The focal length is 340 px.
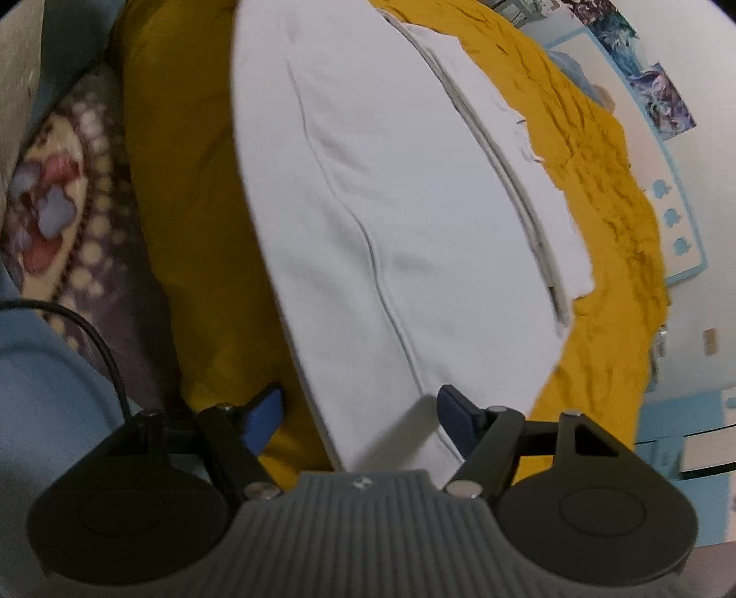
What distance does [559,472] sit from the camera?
2.25 inches

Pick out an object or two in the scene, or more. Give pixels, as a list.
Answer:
- black cable (101,348)
- blue-framed board (681,221)
- patterned blanket (60,193)
- yellow sheet (607,193)

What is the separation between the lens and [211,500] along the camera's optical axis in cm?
5.1

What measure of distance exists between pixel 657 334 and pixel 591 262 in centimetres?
129.0

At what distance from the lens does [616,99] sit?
4.290ft

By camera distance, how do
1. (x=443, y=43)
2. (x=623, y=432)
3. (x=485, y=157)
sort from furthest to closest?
1. (x=623, y=432)
2. (x=443, y=43)
3. (x=485, y=157)

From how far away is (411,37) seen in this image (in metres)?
0.346

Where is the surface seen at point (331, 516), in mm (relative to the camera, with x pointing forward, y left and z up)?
(51, 5, -36)

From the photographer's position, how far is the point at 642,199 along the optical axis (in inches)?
47.40

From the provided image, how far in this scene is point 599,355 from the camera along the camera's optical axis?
19.65 inches

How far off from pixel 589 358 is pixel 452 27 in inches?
31.13

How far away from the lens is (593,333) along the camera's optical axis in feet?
1.642

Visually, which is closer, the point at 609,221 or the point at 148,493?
the point at 148,493

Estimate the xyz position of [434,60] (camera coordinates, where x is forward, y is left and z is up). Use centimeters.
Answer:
(37.8, -9.8, 34.4)

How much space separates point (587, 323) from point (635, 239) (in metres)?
1.042

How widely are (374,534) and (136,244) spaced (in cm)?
26.7

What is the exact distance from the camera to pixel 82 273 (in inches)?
7.55

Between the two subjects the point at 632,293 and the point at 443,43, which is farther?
the point at 632,293
